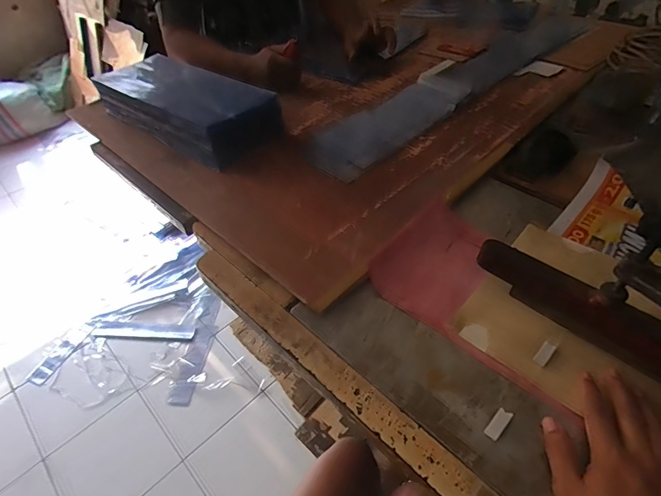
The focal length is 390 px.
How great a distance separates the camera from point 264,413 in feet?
4.196

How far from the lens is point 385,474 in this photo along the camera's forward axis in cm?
112.4

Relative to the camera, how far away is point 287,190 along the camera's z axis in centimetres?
59.2

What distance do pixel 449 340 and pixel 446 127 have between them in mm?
440

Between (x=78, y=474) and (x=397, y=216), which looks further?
(x=78, y=474)

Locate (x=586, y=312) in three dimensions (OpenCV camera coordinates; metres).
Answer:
(0.263, 0.066, 0.401)

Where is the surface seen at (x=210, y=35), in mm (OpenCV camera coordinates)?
(-344, -608, 1117)

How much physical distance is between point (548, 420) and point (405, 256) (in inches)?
9.14

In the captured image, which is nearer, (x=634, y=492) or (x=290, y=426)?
(x=634, y=492)

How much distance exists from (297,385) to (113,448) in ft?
1.974

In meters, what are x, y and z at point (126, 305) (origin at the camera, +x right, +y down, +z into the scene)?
(-0.844, 0.236, 1.615)

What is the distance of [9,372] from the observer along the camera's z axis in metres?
1.406

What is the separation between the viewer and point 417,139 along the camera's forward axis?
69.5cm

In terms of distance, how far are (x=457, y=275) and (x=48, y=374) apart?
1526 millimetres

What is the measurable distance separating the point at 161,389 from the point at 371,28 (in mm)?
1288

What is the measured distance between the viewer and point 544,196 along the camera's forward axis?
0.597 meters

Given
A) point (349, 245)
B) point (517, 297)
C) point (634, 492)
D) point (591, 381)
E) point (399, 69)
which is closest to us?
point (634, 492)

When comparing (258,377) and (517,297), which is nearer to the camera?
(517,297)

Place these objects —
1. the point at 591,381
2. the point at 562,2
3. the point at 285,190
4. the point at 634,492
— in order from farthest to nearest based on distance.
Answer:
the point at 562,2, the point at 285,190, the point at 591,381, the point at 634,492

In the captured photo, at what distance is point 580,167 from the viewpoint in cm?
62.2

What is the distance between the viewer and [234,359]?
1420 millimetres

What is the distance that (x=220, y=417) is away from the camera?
1.270 metres

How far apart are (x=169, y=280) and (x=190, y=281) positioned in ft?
0.332
